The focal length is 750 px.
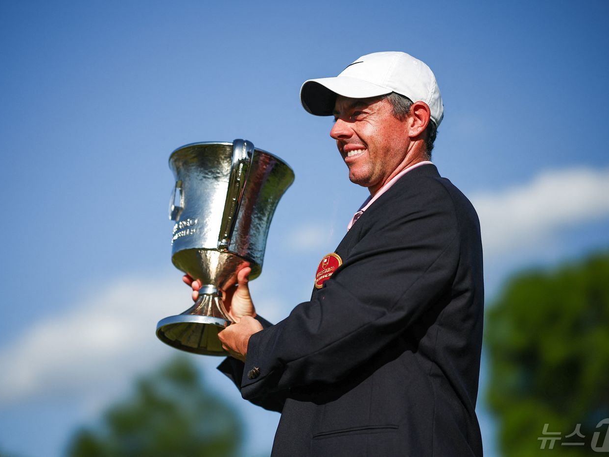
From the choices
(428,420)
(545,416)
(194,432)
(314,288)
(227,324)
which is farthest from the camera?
(194,432)

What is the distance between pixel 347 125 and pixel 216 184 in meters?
1.05

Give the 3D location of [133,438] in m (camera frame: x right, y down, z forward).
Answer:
(-5.38, 6.62, 23.57)

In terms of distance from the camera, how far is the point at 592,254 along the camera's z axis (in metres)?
24.1

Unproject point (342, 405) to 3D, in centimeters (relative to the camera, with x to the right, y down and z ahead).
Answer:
(14, 63, 270)

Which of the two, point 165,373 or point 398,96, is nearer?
point 398,96

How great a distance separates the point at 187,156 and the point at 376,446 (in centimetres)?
225

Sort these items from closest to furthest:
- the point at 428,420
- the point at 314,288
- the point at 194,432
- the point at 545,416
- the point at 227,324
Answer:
1. the point at 428,420
2. the point at 314,288
3. the point at 227,324
4. the point at 545,416
5. the point at 194,432

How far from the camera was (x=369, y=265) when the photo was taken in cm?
272

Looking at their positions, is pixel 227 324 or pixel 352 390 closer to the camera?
pixel 352 390

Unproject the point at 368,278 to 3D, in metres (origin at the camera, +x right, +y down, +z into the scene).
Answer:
(0.23, 0.18, 2.67)

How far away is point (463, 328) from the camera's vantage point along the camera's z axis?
281 cm

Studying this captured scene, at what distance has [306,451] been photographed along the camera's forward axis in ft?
8.88

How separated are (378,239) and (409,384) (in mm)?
535

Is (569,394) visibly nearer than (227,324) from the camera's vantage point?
No

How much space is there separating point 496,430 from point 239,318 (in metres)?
17.8

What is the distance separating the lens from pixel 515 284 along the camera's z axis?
24.3m

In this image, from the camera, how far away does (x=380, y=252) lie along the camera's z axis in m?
2.74

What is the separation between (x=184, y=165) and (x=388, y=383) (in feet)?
6.94

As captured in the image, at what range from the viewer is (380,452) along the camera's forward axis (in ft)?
8.18

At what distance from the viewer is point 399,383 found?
8.65 feet

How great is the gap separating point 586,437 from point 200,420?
11799mm

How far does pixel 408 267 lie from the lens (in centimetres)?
267
